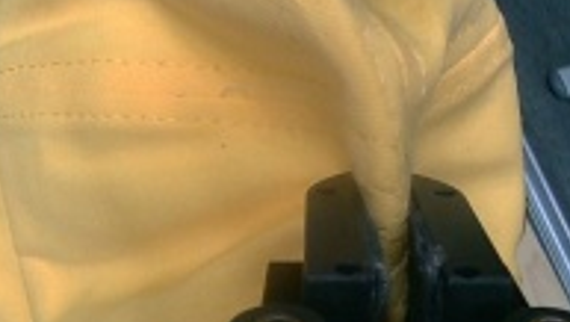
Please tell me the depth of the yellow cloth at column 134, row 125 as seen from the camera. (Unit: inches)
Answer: That's 5.5 in.
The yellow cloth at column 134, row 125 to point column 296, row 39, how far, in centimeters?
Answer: That's roughly 5.0 cm.
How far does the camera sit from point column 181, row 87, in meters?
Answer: It's roughly 0.136 m from the lens.
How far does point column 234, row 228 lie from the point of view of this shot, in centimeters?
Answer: Depth: 14.0 cm.
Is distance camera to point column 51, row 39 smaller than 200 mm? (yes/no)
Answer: Yes
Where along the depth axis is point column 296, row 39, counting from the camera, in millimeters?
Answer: It's 106 mm away.
